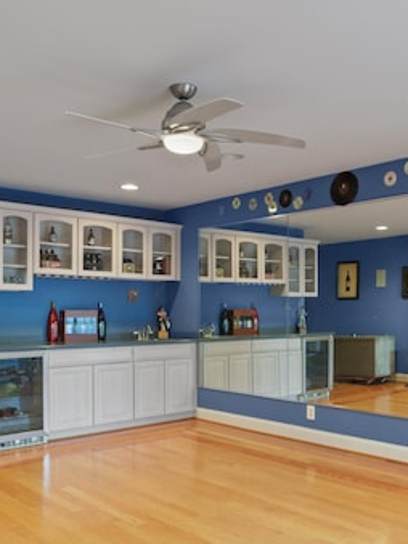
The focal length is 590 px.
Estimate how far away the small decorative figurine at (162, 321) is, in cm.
670.7
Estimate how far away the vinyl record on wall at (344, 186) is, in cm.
494.3
